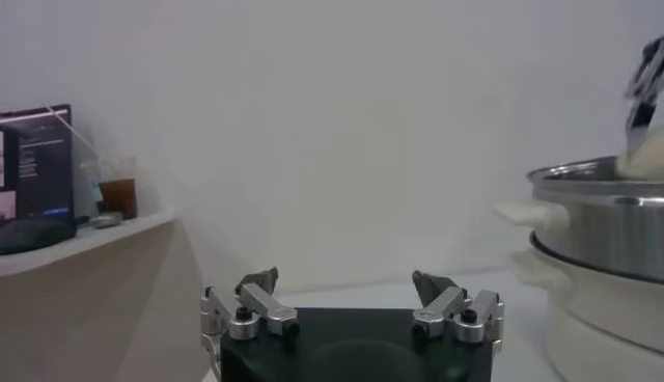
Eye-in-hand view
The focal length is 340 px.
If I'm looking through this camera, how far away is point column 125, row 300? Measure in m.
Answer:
0.779 m
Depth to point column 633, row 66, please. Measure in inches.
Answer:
24.0 in
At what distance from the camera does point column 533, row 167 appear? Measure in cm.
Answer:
64.9 cm
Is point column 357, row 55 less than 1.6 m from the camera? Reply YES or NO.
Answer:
YES
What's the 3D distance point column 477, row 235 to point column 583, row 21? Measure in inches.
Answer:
17.0 in
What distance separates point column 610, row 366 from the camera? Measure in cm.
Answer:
29.0 cm
